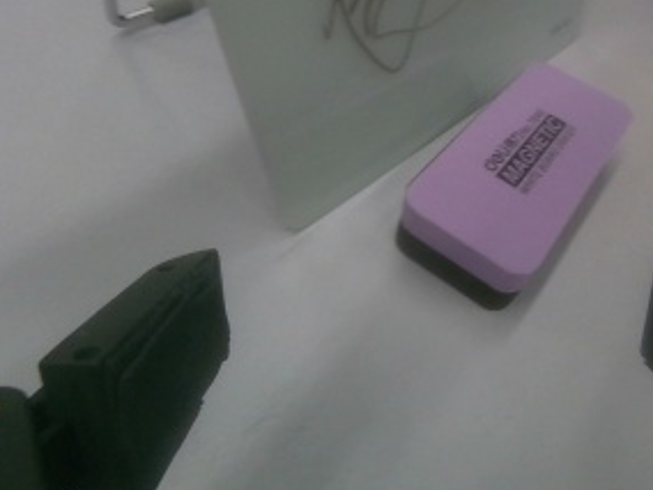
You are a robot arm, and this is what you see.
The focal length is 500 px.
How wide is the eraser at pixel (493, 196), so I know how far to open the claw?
It's about 4.9 centimeters across.
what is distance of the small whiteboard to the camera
Depth: 17.7 centimeters.
